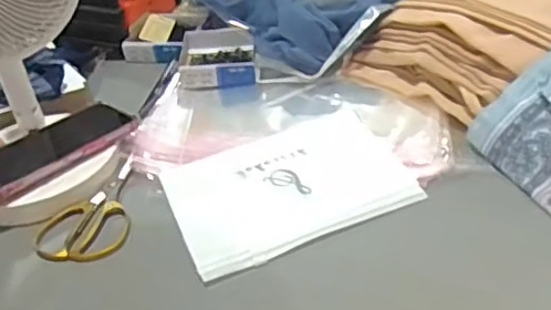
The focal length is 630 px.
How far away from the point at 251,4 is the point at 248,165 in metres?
0.332

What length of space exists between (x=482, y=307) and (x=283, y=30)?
1.459ft

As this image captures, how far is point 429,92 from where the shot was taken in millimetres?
716

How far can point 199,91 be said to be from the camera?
0.837m

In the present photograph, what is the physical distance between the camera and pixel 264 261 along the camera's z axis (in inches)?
22.31

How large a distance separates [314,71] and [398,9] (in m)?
0.135

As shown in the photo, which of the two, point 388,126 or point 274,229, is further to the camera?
point 388,126

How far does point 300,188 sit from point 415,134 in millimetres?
140

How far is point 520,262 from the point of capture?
0.529 m

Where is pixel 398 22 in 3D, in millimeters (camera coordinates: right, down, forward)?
(155, -166, 773)

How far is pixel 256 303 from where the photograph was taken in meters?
0.541

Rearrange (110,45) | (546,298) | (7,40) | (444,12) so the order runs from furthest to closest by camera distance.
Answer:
(110,45), (444,12), (7,40), (546,298)

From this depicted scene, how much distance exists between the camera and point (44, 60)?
81.4 cm

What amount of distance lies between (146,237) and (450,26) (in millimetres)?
413

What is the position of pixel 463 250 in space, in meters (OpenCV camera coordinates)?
(0.166, 0.085, 0.548)

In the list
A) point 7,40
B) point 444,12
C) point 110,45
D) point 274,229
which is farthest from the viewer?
point 110,45

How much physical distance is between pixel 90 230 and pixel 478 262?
0.364 meters

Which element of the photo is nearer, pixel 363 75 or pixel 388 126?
pixel 388 126

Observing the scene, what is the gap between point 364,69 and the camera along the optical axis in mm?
805

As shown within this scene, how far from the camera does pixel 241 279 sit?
55.7cm

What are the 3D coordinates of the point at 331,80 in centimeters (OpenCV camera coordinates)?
(7.3, -9.7, 81.6)

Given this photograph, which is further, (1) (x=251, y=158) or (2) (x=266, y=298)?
(1) (x=251, y=158)

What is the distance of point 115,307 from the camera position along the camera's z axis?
21.72 inches
